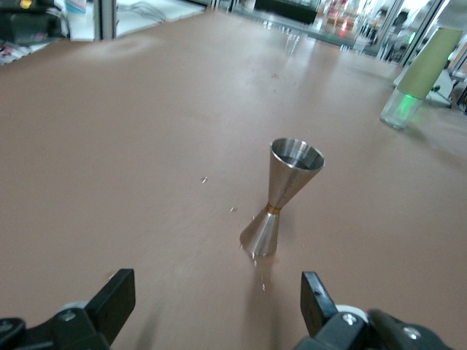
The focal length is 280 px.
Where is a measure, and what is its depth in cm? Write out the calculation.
Location: (281, 200)
Opposite edges: (244, 248), (305, 141)
Size in the image = √((305 − 244)² + (248 − 141)²) = 123 px
Real size ≈ 12.8 cm
Depth = focal length × real size / size in the image = 280 × 12.8 / 123 = 29.1 cm
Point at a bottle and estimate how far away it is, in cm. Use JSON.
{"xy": [423, 76], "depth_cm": 65.5}
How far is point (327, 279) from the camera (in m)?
0.293
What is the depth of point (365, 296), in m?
0.287
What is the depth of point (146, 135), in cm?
42.0
